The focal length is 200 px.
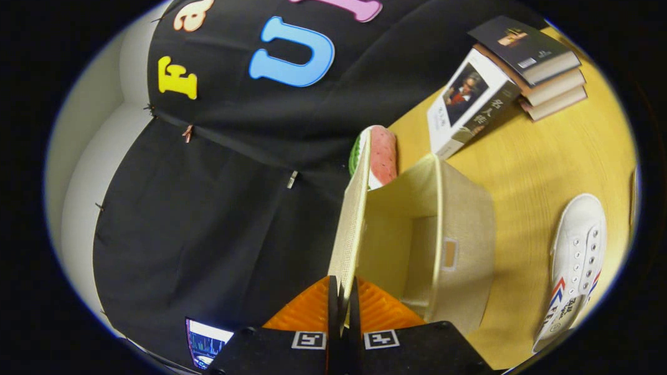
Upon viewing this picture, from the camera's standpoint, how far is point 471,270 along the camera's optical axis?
18.2 centimetres

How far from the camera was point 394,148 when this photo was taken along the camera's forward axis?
1.953 ft

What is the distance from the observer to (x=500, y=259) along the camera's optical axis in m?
0.21

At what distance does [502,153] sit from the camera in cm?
27.6

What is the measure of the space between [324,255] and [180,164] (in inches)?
37.67

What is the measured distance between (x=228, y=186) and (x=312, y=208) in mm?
453

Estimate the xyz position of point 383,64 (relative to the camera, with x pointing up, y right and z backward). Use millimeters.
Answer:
(475, 160, -552)

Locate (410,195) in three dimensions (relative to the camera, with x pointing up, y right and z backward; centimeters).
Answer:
(-1.4, 12.8, -32.4)

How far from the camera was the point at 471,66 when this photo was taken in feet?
0.89

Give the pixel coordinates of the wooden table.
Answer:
(525,167)

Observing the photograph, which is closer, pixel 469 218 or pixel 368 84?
pixel 469 218

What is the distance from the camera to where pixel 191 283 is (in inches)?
26.63

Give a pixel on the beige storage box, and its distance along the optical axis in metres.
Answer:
(464,236), 0.191 metres

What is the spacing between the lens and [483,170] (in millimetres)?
309

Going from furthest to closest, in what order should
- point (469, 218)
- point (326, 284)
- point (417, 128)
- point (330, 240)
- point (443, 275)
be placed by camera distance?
point (330, 240)
point (417, 128)
point (469, 218)
point (443, 275)
point (326, 284)

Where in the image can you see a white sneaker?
[572, 260]

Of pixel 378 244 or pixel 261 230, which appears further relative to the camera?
pixel 261 230

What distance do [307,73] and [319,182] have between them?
64.9 cm

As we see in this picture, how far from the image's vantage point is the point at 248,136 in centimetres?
98.3

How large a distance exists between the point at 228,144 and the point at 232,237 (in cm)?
56.8
